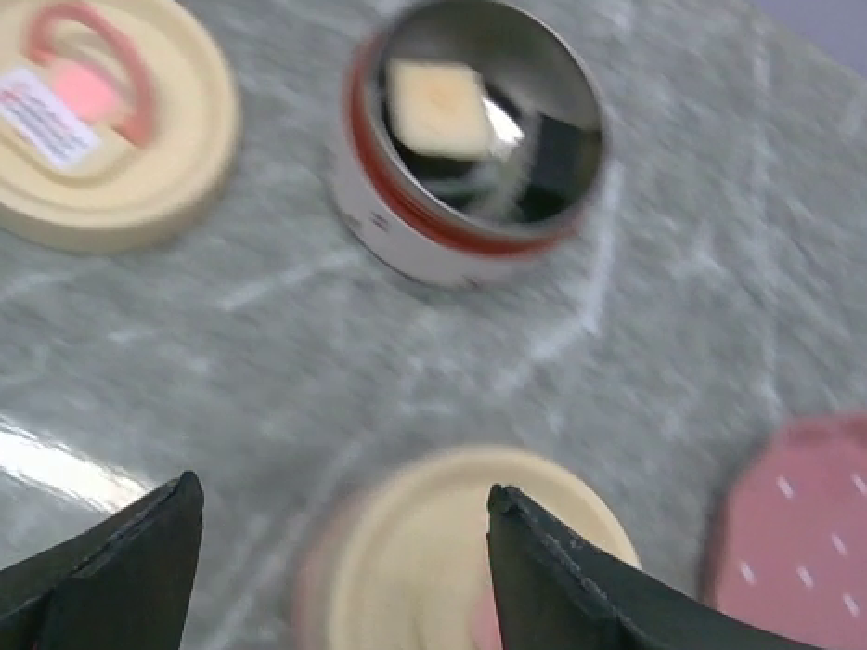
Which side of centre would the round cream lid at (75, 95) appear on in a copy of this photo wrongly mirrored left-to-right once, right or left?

right

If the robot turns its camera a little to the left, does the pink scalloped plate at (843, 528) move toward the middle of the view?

no

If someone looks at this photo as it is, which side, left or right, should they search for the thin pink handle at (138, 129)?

left

